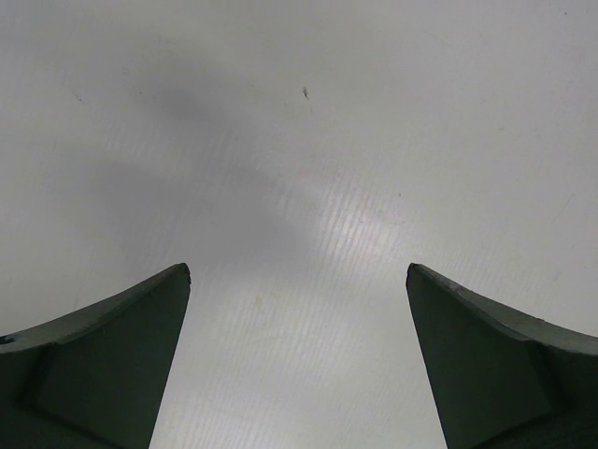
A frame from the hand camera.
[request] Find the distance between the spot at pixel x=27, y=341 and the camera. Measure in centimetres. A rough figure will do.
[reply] 7
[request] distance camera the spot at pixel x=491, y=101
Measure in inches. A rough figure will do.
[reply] 9
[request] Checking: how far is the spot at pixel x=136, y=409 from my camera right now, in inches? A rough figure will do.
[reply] 4
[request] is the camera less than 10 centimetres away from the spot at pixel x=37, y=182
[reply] no
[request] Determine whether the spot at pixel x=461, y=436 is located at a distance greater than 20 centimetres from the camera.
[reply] no
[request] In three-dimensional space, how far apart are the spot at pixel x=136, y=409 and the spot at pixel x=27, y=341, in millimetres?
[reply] 41
